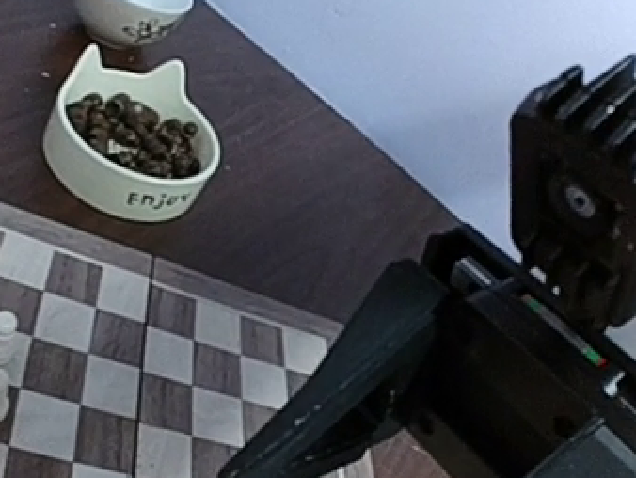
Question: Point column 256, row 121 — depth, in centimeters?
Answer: 61.6

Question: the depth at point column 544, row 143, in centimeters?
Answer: 11.2

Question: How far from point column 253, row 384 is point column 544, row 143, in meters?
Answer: 0.269

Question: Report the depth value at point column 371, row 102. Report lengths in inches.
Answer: 30.7

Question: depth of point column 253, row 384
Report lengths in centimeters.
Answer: 34.9

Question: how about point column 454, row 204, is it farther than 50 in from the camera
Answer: No

